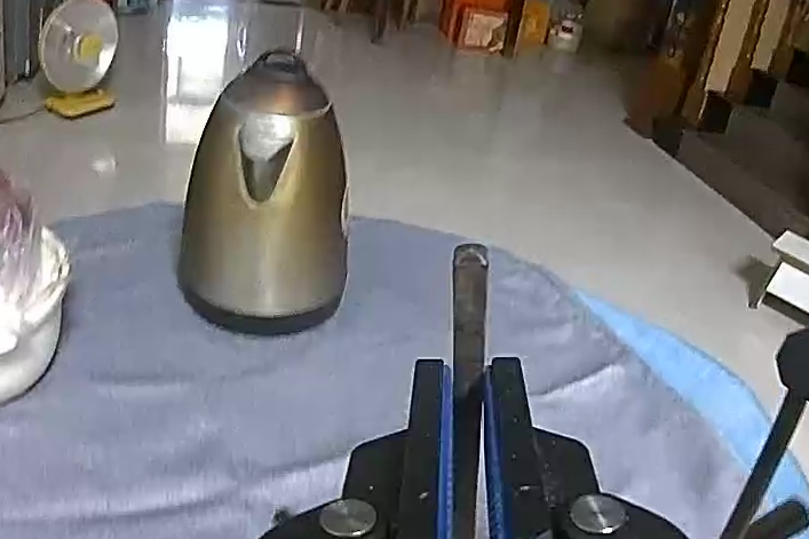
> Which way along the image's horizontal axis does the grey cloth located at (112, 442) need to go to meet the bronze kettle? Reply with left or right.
Right.
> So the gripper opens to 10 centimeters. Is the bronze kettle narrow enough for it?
No.
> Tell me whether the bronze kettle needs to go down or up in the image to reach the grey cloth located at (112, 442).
Down.
